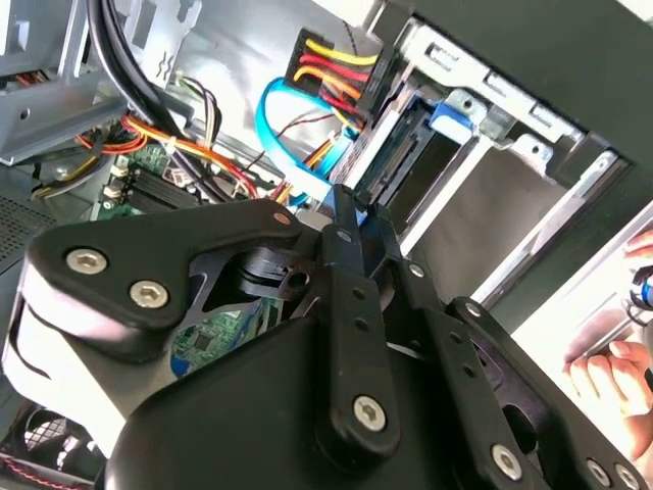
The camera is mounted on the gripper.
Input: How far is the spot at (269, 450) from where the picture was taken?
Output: Roughly 5.9 centimetres.
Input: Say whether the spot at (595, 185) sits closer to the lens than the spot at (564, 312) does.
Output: Yes.
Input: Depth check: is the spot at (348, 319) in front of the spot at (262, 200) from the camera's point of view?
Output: Yes.
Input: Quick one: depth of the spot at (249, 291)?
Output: Roughly 11.1 centimetres.
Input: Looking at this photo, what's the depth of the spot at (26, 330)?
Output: Roughly 7.3 centimetres.
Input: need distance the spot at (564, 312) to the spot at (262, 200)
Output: Roughly 39.6 centimetres.
